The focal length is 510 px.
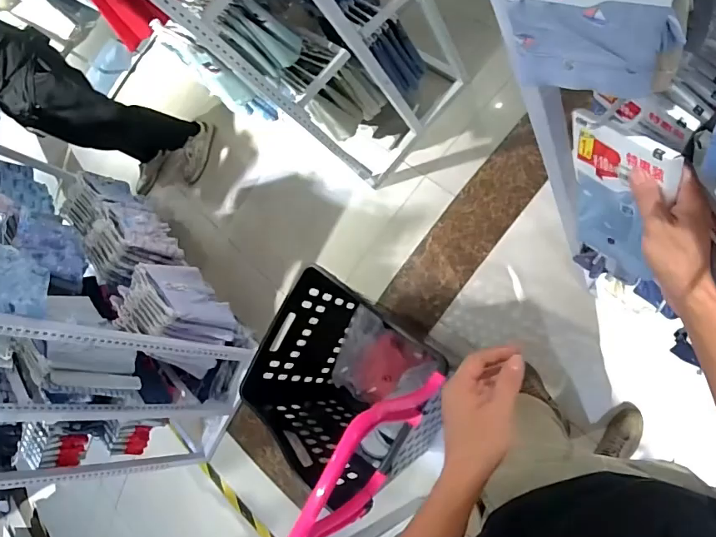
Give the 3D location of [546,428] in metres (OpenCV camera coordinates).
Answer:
(0.316, 0.272, 0.792)

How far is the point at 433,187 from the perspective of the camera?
5.890 feet

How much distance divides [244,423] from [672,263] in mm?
1899

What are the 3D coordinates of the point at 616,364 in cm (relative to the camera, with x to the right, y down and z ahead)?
(75.9, 27.5, 134.9)

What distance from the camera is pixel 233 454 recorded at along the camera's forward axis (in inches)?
80.22

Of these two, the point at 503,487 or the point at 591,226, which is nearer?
the point at 591,226

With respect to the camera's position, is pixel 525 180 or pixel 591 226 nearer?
pixel 591 226

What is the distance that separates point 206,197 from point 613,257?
213.2 centimetres

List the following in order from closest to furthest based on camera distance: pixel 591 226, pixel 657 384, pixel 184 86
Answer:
pixel 591 226
pixel 657 384
pixel 184 86

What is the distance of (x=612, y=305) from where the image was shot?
4.486 ft

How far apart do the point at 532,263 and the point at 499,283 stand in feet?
0.396

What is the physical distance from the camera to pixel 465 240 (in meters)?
1.664

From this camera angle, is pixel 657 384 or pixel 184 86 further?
pixel 184 86

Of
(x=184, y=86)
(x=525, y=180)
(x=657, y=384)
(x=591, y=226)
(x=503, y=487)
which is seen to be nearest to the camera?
(x=591, y=226)

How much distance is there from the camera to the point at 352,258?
1850 millimetres

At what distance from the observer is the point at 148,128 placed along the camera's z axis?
266.2cm

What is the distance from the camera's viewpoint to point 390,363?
4.925ft

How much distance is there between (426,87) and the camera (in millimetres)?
1816

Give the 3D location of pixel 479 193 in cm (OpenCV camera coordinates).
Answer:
(40.0, -25.6, 168.8)

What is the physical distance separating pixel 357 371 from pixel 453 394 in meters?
1.098

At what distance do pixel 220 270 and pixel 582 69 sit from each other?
187.5 cm

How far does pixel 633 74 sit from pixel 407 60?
135.6 centimetres

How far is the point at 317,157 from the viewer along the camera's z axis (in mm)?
2147
